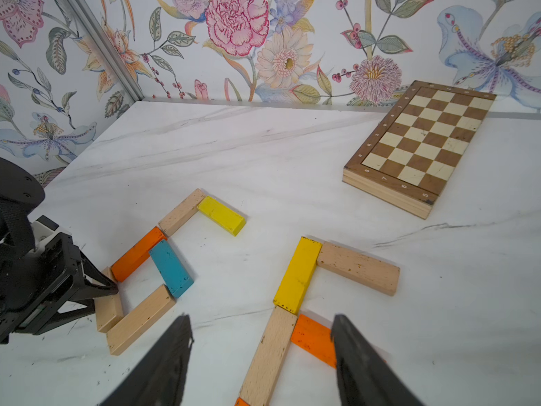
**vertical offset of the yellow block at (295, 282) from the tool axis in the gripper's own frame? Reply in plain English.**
It's 12.5 cm down in the gripper's frame.

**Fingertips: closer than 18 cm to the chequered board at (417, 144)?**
No

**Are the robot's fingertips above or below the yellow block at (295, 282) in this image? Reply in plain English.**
In the image, the robot's fingertips are below the yellow block at (295, 282).

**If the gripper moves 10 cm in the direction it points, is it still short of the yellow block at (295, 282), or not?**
Yes

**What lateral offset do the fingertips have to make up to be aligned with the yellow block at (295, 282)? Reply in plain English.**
Best guess: 4.3 cm to the right.

